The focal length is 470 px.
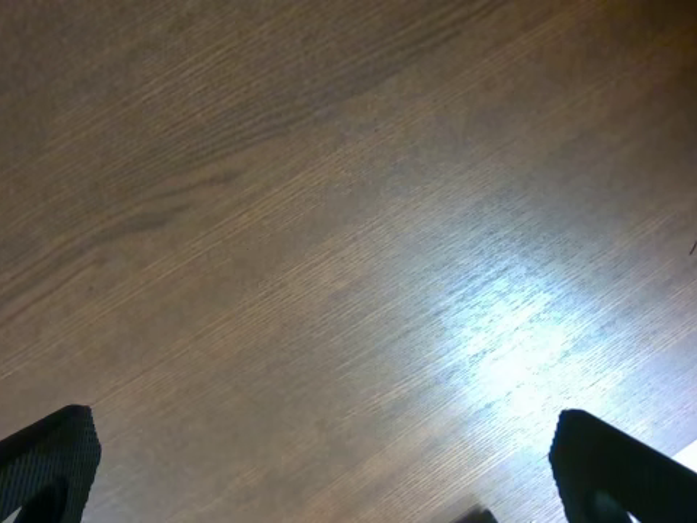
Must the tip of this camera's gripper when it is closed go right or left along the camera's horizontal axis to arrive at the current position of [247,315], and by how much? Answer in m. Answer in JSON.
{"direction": "left", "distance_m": 0.062}

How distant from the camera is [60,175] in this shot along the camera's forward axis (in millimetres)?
271

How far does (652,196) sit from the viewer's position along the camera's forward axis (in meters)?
0.36

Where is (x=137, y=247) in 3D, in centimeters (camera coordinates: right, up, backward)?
(-13.2, 0.9, -28.7)

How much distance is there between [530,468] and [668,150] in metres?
0.26

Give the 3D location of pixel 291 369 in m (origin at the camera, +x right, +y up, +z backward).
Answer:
(-0.040, -0.074, -0.322)

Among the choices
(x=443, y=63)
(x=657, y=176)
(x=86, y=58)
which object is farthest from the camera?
(x=657, y=176)

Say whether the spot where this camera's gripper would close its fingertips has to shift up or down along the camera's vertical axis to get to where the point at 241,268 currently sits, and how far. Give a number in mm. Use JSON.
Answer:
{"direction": "up", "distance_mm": 30}

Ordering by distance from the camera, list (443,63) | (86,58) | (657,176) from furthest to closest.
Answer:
(657,176) → (443,63) → (86,58)

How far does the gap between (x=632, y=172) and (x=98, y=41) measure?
366 mm

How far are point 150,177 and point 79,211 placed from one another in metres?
0.05

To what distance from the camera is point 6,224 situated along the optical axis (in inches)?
10.59

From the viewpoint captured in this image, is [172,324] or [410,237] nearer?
[172,324]

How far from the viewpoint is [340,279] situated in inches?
12.50

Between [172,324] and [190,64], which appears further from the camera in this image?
[172,324]

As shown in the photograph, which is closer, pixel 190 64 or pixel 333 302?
pixel 190 64

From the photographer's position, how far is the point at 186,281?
0.30 metres

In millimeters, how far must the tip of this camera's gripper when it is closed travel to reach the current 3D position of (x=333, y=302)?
225

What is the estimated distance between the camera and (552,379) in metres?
0.37

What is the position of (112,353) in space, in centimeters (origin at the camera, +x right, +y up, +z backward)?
(-15.2, -5.9, -29.5)

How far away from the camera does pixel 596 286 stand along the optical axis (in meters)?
0.36

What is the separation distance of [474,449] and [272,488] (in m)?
0.15

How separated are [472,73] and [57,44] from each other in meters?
0.25

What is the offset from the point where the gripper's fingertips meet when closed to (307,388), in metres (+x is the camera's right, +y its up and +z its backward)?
(-0.024, -0.054, -0.232)

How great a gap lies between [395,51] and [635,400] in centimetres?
32.6

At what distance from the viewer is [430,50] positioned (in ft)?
1.00

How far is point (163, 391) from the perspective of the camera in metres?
0.31
